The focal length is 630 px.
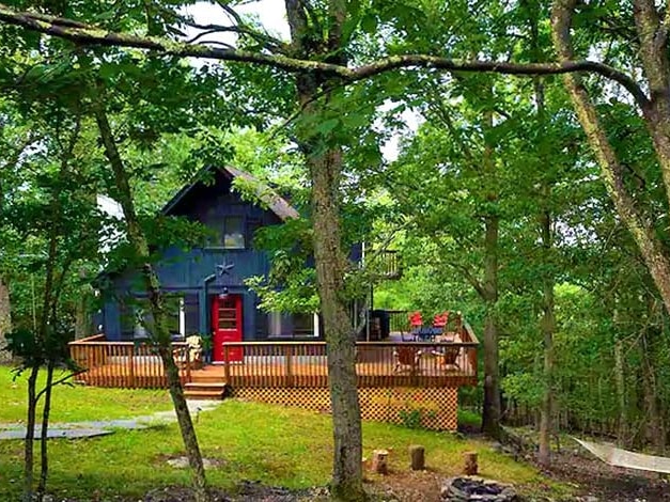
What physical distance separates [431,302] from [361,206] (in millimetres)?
3339

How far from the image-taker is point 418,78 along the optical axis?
6.99ft

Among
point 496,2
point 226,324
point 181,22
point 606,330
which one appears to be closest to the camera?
point 181,22

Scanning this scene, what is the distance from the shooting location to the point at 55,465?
7.93m

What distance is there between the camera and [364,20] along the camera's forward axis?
1.94 m

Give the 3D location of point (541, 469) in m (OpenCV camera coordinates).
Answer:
(3.56, 3.77, 10.88)

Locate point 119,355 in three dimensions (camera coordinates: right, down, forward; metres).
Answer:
(-5.04, 2.43, 14.61)

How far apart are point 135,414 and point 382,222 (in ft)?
19.3

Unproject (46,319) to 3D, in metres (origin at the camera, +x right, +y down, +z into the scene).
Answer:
(-1.84, 0.44, 3.99)

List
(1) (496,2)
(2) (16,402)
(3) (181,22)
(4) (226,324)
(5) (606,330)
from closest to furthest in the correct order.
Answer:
(3) (181,22), (1) (496,2), (5) (606,330), (2) (16,402), (4) (226,324)

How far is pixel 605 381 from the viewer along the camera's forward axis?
13.5m

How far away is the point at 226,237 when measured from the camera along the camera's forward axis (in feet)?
53.2

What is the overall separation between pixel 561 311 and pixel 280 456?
5.55 metres

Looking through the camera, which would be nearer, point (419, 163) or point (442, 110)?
point (442, 110)

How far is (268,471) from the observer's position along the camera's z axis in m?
8.72

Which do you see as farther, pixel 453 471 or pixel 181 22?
pixel 453 471

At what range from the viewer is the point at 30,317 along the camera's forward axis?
21385 mm

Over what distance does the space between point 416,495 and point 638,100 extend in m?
6.72

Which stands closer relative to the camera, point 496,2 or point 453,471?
point 496,2

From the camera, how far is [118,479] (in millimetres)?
7425

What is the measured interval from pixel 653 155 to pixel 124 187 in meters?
4.06

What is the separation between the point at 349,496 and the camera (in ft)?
21.5

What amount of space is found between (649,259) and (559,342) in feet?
32.2
